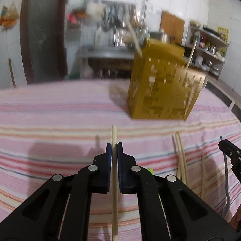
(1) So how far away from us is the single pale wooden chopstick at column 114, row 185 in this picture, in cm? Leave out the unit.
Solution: 10.1
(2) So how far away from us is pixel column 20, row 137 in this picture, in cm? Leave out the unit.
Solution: 15.4
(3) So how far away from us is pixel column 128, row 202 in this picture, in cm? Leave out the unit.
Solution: 12.0
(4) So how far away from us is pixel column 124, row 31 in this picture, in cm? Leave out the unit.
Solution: 105.6
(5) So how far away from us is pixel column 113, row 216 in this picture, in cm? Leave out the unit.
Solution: 8.0
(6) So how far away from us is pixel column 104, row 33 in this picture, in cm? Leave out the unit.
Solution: 102.5
